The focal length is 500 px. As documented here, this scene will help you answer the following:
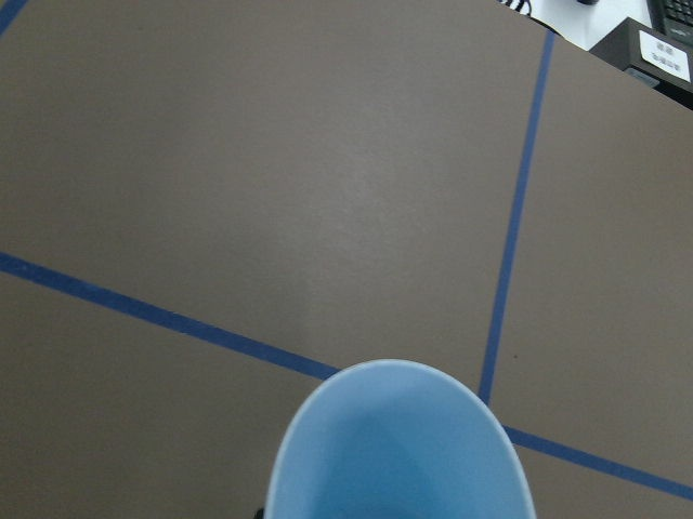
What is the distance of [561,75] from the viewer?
48.6 centimetres

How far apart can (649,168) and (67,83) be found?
0.50 metres

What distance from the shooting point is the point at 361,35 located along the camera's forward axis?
0.44 meters

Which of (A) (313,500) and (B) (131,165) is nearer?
(A) (313,500)

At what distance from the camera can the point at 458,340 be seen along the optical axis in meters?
0.35

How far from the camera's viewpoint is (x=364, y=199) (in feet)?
1.25

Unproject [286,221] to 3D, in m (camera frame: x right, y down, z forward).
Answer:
(-0.043, -0.026, 0.357)

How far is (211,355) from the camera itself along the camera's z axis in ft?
1.02

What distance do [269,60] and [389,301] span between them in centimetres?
22.1

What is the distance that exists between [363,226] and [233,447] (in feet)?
0.57

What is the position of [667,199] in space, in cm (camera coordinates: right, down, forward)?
(29.4, -5.3, 45.6)

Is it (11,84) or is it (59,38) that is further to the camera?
(59,38)

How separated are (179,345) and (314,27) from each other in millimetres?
293

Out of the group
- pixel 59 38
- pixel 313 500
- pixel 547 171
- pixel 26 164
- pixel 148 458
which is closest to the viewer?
pixel 313 500

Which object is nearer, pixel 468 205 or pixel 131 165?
pixel 131 165

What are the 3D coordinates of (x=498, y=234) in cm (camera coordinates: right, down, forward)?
(12.1, -1.9, 39.7)

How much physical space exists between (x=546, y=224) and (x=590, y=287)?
0.06 meters

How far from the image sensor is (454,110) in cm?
43.5

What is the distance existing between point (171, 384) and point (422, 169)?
0.25 metres

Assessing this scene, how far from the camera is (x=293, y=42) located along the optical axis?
0.42 m

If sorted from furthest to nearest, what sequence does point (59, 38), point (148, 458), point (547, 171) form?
point (547, 171) > point (59, 38) > point (148, 458)

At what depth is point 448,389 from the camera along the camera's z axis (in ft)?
0.50

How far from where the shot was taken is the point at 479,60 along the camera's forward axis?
46.6 cm
